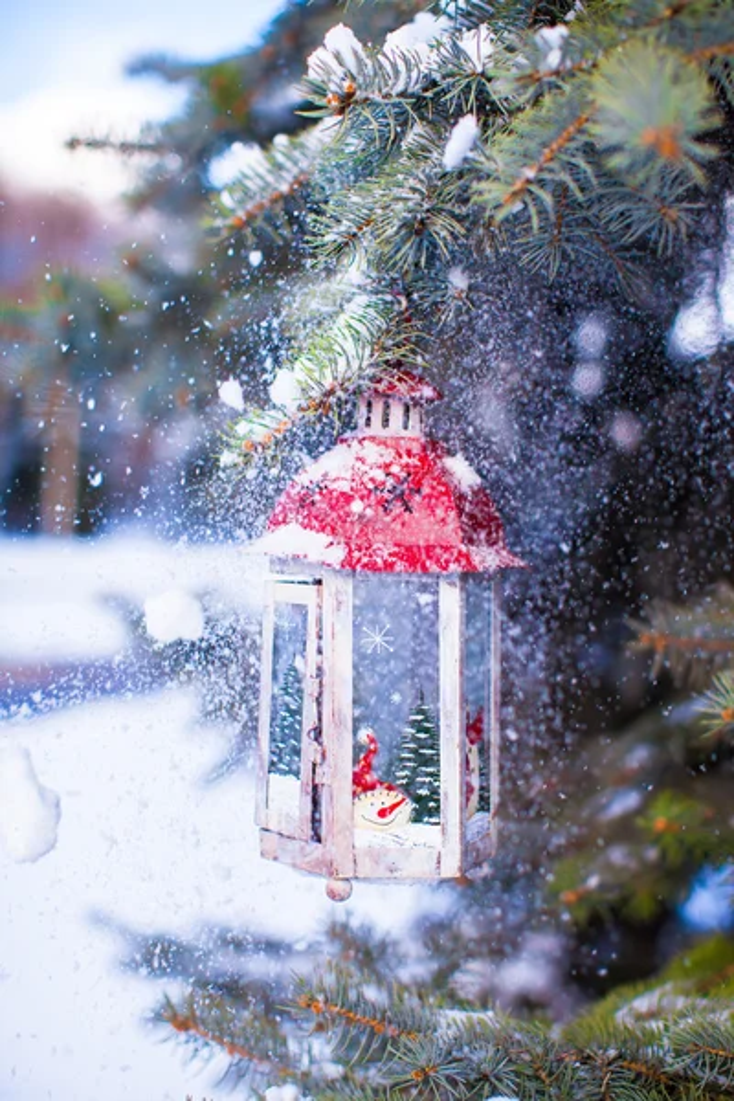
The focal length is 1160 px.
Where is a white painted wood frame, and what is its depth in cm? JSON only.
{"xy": [450, 723], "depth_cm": 64.3}
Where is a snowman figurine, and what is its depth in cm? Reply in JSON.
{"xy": [377, 793], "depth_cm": 64.5}
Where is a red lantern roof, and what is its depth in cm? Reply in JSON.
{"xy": [389, 503], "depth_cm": 62.5}
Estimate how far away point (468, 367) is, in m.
0.863
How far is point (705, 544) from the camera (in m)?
0.852
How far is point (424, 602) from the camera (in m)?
0.684
